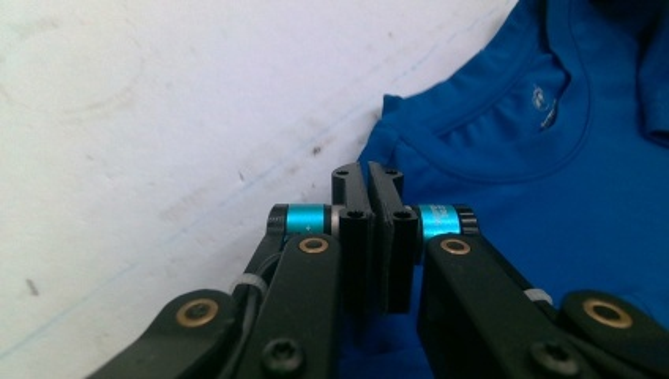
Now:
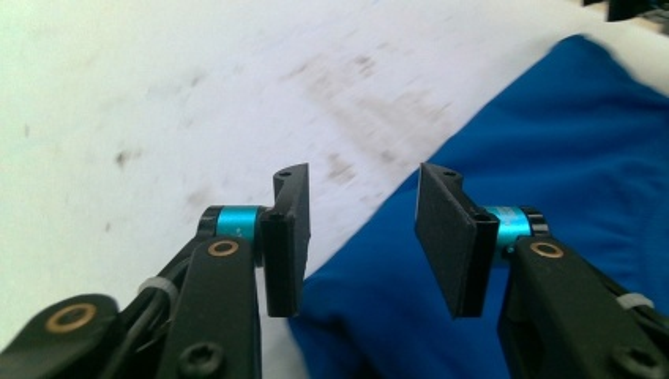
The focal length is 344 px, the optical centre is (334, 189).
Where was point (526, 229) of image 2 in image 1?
on the gripper
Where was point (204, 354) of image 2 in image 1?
on the gripper
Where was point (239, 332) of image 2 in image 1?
on the gripper
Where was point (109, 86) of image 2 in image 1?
[170, 160]
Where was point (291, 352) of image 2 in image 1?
out of view
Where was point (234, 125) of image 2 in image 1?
hidden
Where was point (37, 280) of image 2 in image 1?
out of view
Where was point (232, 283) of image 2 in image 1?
on the gripper
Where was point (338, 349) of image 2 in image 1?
moved
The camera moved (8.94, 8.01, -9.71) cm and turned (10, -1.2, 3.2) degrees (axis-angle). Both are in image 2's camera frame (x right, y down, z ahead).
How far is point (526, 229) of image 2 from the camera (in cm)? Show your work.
In image 1: it moves with the camera, so can't triangulate
Estimated depth ≈ 8.0 cm
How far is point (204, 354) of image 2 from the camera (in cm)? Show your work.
In image 1: it moves with the camera, so can't triangulate
Estimated depth ≈ 4.8 cm
